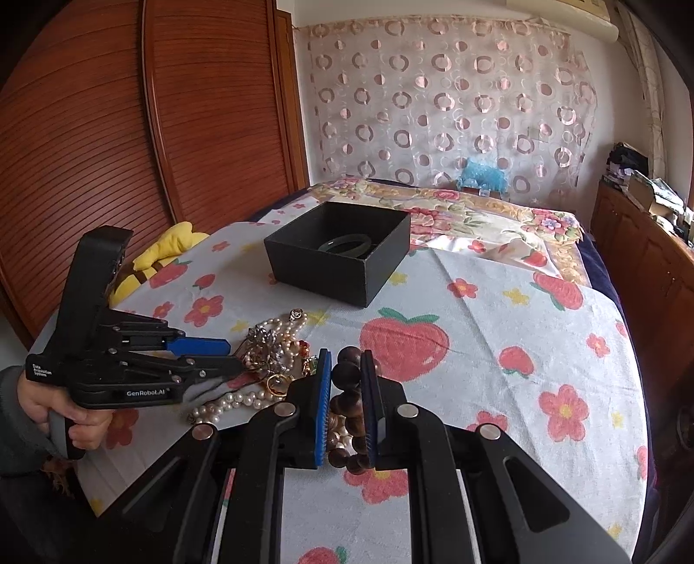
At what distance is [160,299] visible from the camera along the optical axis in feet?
1.04

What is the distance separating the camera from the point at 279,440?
0.229 feet

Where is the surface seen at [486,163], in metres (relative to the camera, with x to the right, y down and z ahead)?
(1.058, -0.973, 1.652)

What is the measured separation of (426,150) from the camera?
70.43 inches

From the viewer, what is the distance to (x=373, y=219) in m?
0.34

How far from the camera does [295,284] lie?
304 millimetres

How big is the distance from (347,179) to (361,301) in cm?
138.9

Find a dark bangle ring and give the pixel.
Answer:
(345, 245)

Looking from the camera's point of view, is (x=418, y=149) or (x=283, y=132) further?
(x=418, y=149)

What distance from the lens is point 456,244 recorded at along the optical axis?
0.87 metres

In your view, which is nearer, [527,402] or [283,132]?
[527,402]

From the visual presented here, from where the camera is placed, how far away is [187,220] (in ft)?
2.83

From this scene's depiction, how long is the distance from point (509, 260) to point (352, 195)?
876 millimetres

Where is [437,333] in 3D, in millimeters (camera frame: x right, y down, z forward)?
(84, 38, 233)

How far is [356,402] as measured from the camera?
0.12 m

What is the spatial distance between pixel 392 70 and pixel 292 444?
2.25 meters

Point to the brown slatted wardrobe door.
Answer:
[130,130]

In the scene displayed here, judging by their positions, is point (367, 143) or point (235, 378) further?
point (367, 143)

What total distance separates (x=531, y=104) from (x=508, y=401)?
208.2 centimetres

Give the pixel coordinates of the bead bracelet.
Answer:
(347, 390)
